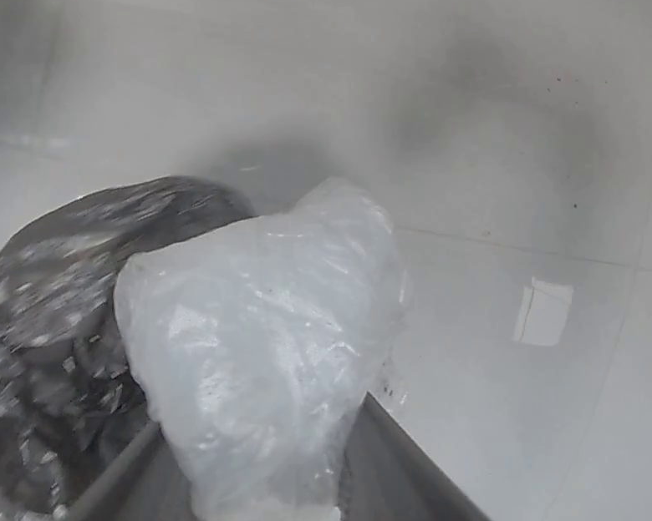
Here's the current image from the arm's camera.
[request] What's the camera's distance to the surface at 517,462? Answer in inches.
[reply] Depth: 23.6 inches.
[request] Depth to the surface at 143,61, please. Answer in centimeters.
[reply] Around 39.9 centimeters.
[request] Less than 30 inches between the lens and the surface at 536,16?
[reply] Yes.
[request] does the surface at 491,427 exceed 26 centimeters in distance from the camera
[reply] Yes.
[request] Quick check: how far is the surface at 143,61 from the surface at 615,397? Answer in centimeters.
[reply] approx 79.2 centimeters
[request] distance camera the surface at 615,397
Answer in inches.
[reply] The camera is 24.0 inches from the surface at 615,397.
